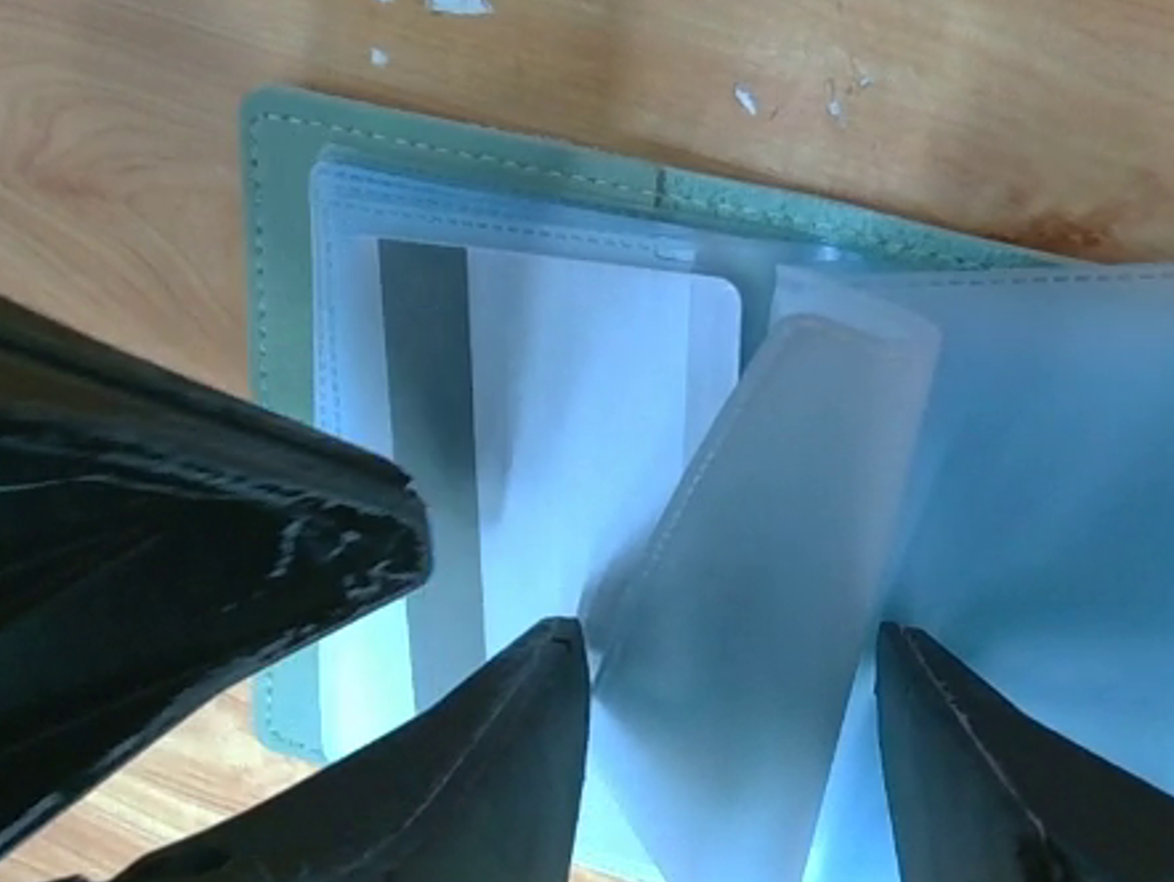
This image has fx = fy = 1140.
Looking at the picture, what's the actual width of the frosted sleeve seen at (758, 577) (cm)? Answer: 3.6 cm
